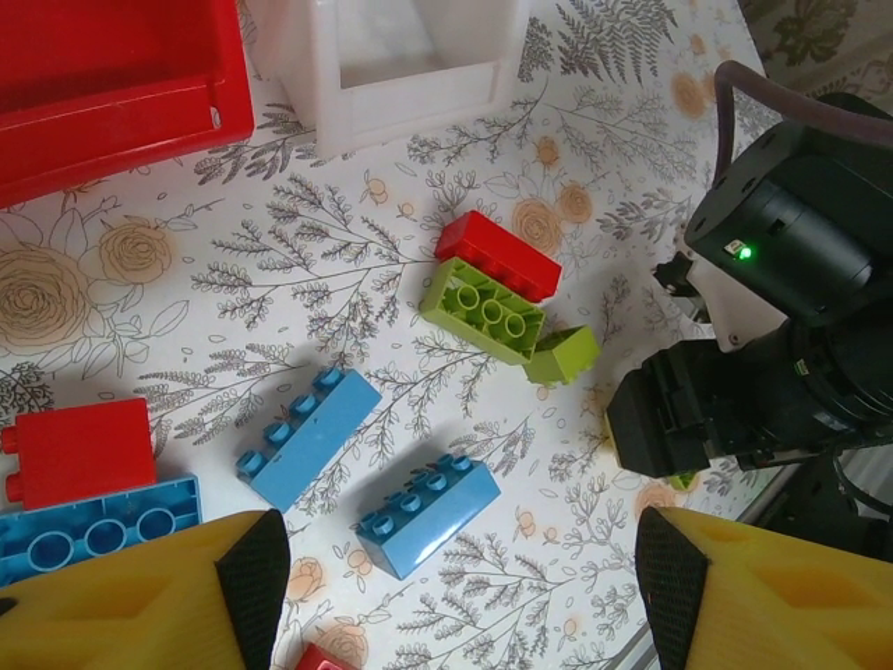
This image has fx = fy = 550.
### How much length does the green brick located at (466, 303) have?
About 6.5 cm

### Ignore everything else; how wide is the green brick located at (466, 303)?
About 3.5 cm

### How far back from the lens is the blue brick located at (50, 538)?
About 18.7 cm

### Which is further off, the blue lego located at (327, 418) or the green brick located at (466, 303)?
The green brick

